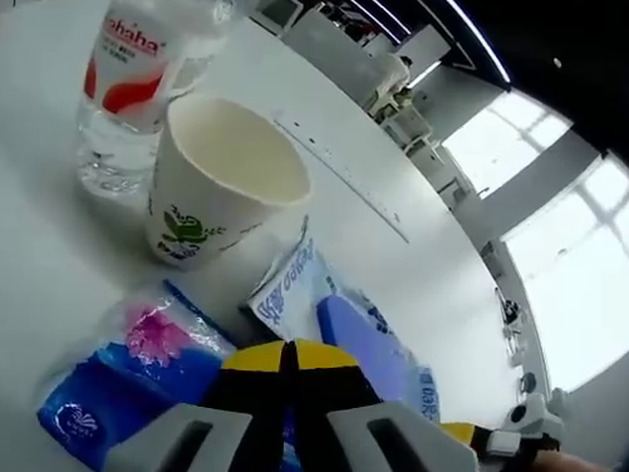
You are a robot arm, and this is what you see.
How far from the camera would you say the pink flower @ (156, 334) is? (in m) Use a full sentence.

The scene depth at the pink flower @ (156, 334) is 0.106 m.

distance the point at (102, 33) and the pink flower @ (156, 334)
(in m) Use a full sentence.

Between the point at (102, 33) and the pink flower @ (156, 334), the distance is 0.139 m.

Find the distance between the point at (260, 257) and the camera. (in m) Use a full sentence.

Looking through the camera, the point at (260, 257) is about 0.192 m away.

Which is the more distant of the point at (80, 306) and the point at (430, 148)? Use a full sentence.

Of the point at (80, 306) and the point at (430, 148), the one with the larger depth is the point at (430, 148).

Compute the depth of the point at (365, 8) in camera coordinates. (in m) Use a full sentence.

From the lens, the point at (365, 8) is about 3.874 m away.

